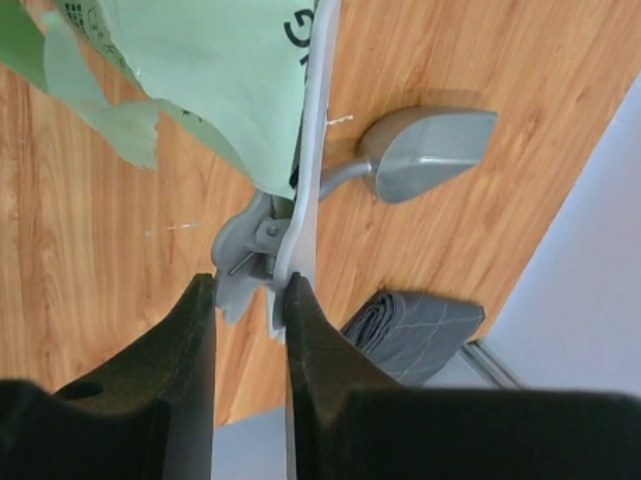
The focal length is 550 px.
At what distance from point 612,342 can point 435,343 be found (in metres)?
0.227

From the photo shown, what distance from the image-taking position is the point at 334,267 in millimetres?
544

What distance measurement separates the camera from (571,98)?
59.0 cm

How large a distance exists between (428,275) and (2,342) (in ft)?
1.487

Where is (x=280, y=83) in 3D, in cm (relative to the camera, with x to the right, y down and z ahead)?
(-0.8, -3.1, 10.7)

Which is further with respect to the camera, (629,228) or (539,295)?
(539,295)

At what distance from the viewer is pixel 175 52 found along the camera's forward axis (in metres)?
0.096

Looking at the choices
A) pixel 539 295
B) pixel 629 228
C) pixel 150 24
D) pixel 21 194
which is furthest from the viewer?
pixel 539 295

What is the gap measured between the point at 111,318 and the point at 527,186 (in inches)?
19.07

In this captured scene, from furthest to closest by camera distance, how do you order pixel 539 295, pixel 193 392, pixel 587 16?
pixel 539 295 → pixel 587 16 → pixel 193 392

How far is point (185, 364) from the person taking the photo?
0.085m

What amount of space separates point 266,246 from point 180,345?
5.4cm

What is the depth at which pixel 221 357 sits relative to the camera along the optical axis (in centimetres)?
8.9

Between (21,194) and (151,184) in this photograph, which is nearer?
(21,194)

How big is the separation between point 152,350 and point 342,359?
0.032 meters

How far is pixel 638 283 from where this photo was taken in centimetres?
69.1

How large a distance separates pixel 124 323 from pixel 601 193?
597 millimetres

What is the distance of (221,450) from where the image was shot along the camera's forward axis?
0.073 metres

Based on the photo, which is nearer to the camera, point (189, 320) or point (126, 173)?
point (189, 320)

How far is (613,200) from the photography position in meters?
0.699

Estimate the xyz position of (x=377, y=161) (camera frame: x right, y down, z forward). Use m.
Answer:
(0.043, -0.061, 0.421)

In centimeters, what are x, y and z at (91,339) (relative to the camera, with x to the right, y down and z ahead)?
(-18.4, 8.0, 42.5)

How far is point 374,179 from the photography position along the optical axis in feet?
1.413
